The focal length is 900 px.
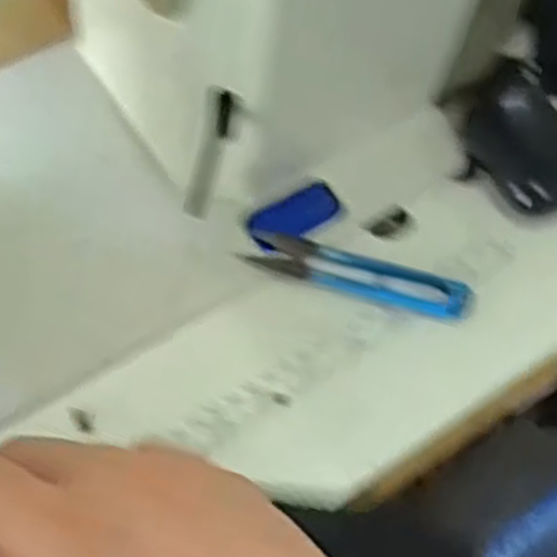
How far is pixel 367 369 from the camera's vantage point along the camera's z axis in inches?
16.94

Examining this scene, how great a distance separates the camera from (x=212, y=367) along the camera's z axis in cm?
42.9

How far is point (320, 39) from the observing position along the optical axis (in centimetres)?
38.2

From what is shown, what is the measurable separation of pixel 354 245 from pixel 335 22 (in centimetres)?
12.5

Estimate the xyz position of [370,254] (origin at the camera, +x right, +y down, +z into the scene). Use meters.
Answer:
(0.048, -0.012, 0.463)

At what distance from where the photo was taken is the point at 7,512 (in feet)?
0.769

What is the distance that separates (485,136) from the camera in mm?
499

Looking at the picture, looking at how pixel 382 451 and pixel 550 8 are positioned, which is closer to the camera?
pixel 382 451

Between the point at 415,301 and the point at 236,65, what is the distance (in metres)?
0.145

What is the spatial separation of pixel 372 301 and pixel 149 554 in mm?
242

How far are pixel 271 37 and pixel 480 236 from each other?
0.557ft

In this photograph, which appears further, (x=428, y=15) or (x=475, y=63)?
(x=475, y=63)

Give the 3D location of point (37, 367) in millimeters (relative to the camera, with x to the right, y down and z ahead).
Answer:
(-109, 41, 420)

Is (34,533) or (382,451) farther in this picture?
(382,451)

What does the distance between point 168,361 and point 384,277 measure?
0.114 metres

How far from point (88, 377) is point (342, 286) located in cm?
12.9

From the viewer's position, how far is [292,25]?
36.2 centimetres

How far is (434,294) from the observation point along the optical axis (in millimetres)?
439

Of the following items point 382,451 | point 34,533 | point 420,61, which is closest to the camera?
point 34,533

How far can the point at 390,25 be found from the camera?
405 mm

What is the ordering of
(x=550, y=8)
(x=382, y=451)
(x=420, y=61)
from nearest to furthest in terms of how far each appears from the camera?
1. (x=382, y=451)
2. (x=420, y=61)
3. (x=550, y=8)

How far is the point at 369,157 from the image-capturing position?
49.2cm

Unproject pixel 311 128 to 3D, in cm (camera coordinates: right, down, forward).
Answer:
(1.7, -7.5, 45.3)
